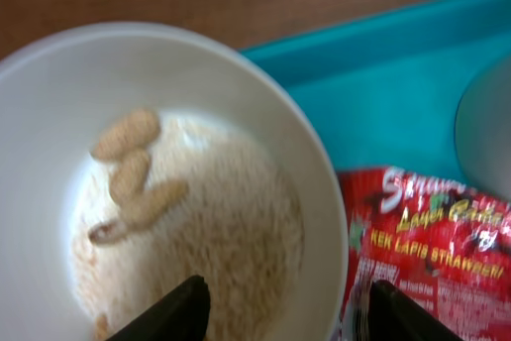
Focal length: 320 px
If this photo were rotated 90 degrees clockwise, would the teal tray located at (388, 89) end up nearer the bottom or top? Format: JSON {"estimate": "bottom"}
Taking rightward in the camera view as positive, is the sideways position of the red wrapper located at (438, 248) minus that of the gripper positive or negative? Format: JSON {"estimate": "positive"}
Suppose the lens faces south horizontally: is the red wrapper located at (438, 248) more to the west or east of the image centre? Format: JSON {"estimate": "west"}
